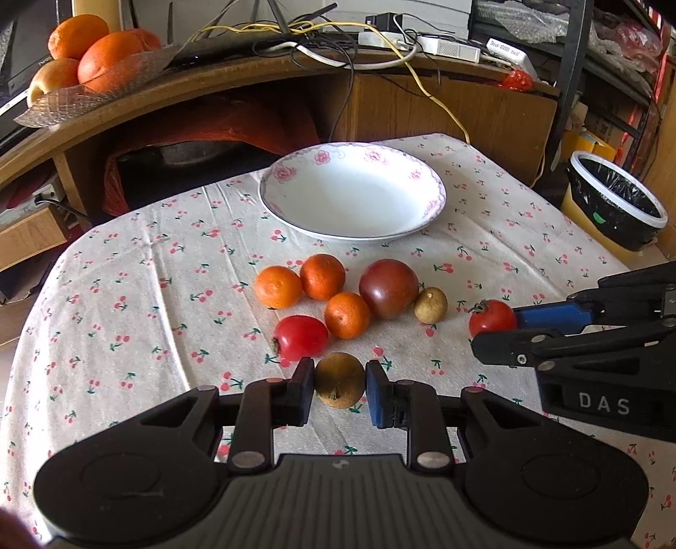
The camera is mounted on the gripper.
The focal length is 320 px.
| est. distance the small tan fruit at <431, 305> to the brown kiwi-like fruit at <339, 385> | 0.10 meters |
| closer to viewer the point at <549, 260> vs the table at <127, 296> | the table at <127, 296> |
| real distance the point at <431, 377> to the table at <127, 296> | 0.25 meters |
